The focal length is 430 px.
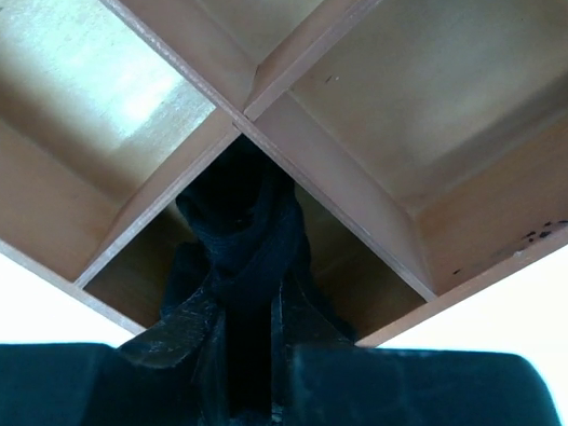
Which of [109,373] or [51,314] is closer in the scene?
[109,373]

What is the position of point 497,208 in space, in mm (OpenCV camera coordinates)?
(64, -1, 130)

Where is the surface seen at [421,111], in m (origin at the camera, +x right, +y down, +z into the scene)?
(0.048, -0.035, 0.150)

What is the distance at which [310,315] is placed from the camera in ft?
0.303

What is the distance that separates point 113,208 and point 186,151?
0.179ft

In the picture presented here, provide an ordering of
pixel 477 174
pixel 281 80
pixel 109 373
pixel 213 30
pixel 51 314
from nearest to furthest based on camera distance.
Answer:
pixel 109 373 → pixel 281 80 → pixel 213 30 → pixel 477 174 → pixel 51 314

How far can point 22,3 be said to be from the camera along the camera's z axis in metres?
0.132

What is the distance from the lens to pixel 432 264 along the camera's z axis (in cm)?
13.3

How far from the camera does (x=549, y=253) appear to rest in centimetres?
11.5

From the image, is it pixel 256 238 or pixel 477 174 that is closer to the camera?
pixel 256 238

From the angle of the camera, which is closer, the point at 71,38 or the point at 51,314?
the point at 71,38

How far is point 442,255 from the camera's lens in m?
0.132

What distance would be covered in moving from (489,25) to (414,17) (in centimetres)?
2.4

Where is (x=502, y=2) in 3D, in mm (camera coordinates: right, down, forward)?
(66, -64, 130)

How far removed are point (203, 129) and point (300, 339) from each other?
7.7 centimetres

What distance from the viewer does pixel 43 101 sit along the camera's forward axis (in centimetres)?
15.0

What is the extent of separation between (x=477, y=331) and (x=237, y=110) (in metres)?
0.175

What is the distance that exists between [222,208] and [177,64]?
1.94 inches

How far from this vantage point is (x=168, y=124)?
0.152 meters

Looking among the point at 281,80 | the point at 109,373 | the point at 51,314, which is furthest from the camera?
the point at 51,314

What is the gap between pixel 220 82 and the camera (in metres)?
0.106

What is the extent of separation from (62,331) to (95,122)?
12.8cm

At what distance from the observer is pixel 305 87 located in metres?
0.146
